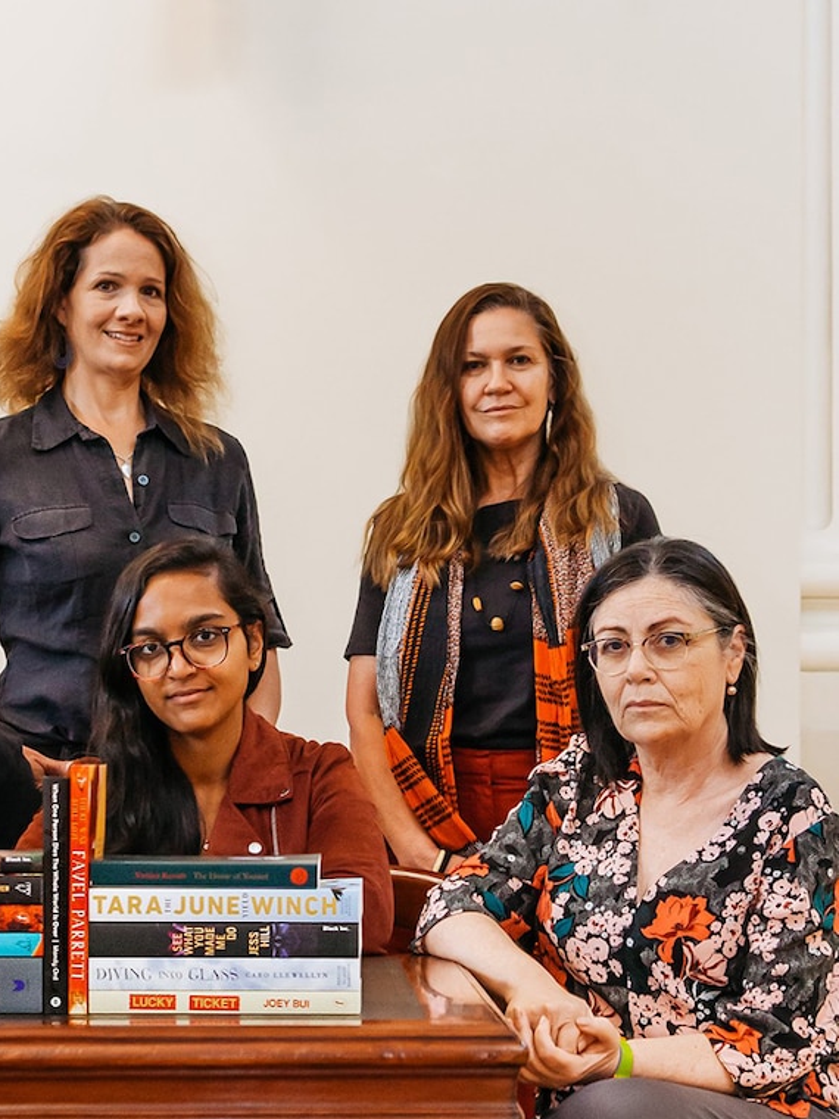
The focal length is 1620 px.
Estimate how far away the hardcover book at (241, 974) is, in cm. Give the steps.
Edge pixels: (89, 974), (361, 974)
Physical span: about 24.5 cm
Apparent span = 361 - 89 = 272 px
Distance = focal length * physical span / apparent span = 1620 * 24.5 / 272 = 145.9 cm
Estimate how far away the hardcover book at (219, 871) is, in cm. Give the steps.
Edge pixels: (90, 873), (319, 873)
Physical span: about 20.8 cm
Apparent span = 319 - 90 = 229 px
Distance = focal length * physical span / apparent span = 1620 * 20.8 / 229 = 147.1 cm
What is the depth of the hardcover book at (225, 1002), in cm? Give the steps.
Edge pixels: (89, 1003), (361, 1003)
Physical span: about 24.5 cm
Apparent span = 361 - 89 = 272 px
Distance = focal length * physical span / apparent span = 1620 * 24.5 / 272 = 145.9 cm
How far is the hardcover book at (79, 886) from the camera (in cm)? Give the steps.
Edge pixels: (88, 759), (84, 1015)
Physical span: about 23.5 cm
Apparent span = sqrt((88 - 84)^2 + (1015 - 759)^2) = 256 px
Distance = focal length * physical span / apparent span = 1620 * 23.5 / 256 = 148.7 cm
